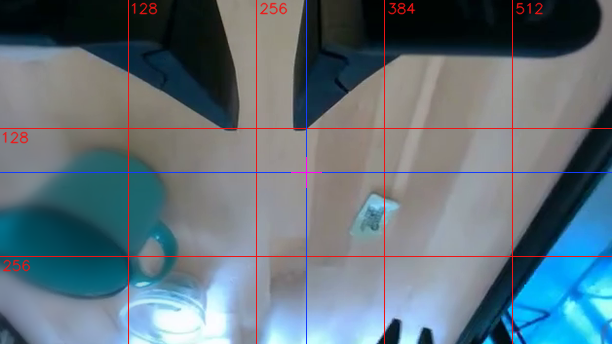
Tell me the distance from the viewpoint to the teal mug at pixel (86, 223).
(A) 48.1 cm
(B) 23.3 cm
(B)

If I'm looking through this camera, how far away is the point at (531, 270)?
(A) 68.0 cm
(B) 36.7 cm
(B)

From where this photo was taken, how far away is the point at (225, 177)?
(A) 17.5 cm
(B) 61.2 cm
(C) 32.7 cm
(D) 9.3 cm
(C)

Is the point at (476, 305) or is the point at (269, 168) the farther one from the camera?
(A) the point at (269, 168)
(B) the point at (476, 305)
(B)

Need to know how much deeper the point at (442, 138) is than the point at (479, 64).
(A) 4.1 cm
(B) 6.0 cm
(A)

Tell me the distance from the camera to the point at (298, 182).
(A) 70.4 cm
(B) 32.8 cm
(B)

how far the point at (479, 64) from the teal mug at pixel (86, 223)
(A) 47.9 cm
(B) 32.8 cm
(B)

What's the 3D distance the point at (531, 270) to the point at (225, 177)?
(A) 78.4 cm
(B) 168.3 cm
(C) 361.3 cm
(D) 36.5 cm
(D)

